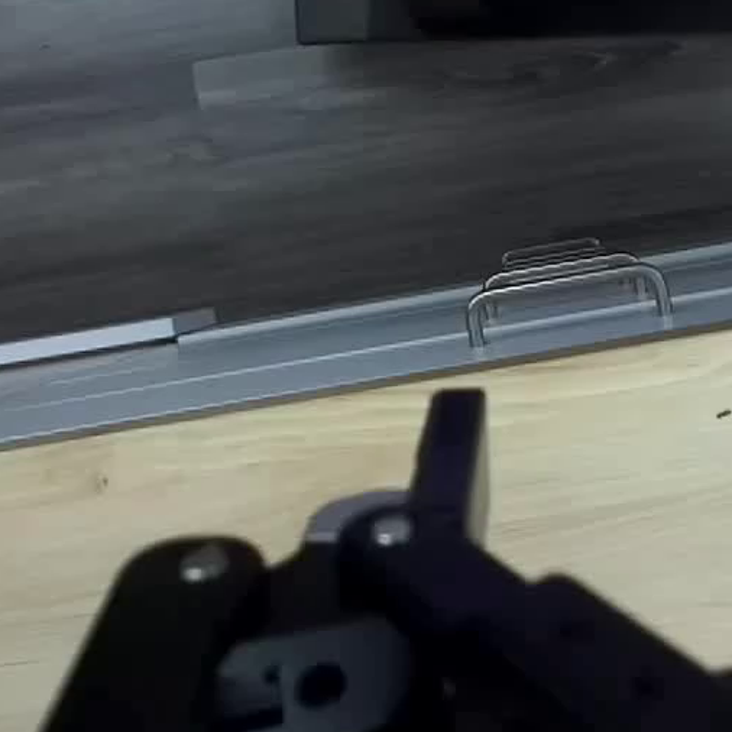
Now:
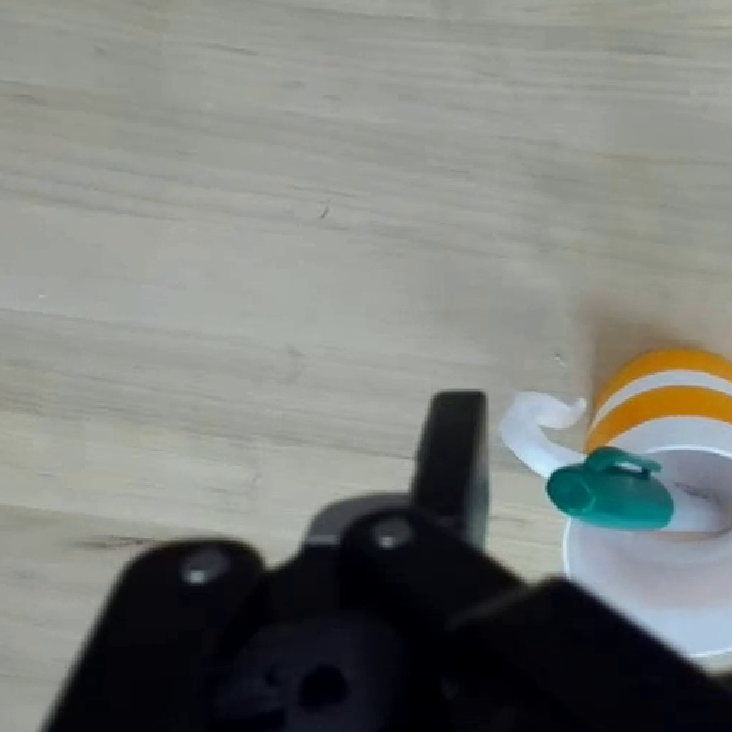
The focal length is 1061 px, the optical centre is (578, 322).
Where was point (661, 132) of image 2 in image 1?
hidden
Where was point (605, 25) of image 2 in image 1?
hidden
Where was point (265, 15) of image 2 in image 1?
[37, 630]
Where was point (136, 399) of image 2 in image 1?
out of view
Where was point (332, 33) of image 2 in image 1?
hidden
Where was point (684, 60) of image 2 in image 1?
hidden
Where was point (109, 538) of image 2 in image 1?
out of view
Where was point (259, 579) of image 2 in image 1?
on the gripper
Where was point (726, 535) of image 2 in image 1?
out of view
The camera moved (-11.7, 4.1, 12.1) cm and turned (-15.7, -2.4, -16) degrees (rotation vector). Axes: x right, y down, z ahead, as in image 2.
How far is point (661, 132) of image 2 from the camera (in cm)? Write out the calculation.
In image 1: hidden, so can't triangulate
Depth by eye ≈ 35.4 cm
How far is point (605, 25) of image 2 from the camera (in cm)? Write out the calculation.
In image 1: hidden, so can't triangulate
Depth by eye ≈ 34.3 cm
